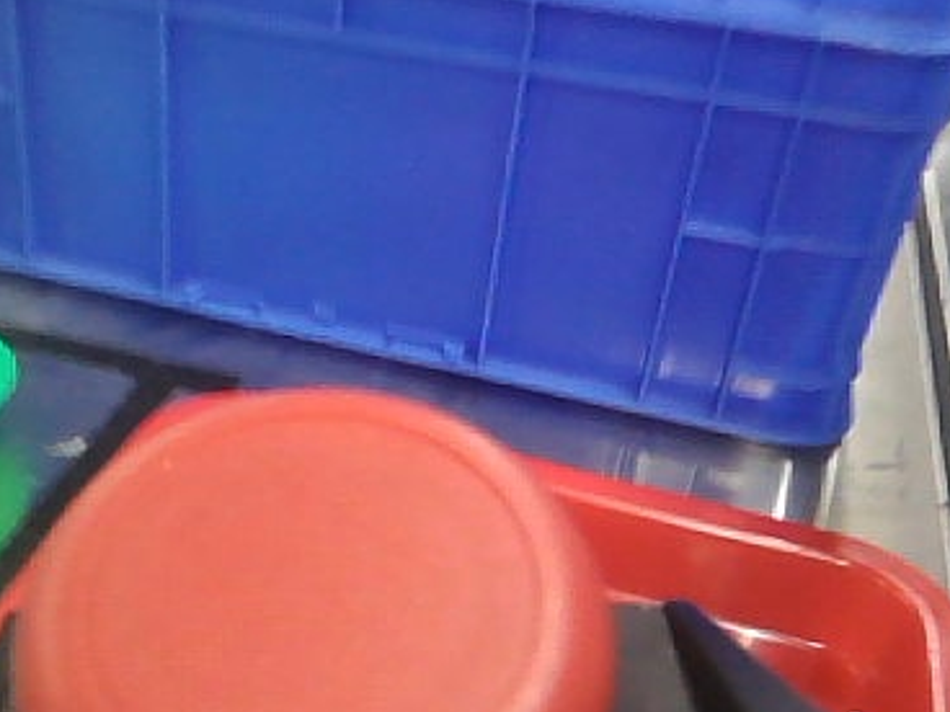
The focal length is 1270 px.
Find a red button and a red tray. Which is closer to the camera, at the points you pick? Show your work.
Red button: pixel (313, 661), depth ~ 8.1 cm
Red tray: pixel (837, 610), depth ~ 39.5 cm
Depths: 8.1 < 39.5
Closer: red button
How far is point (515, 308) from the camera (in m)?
0.500
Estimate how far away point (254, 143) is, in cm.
50.0
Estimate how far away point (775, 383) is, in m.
0.479
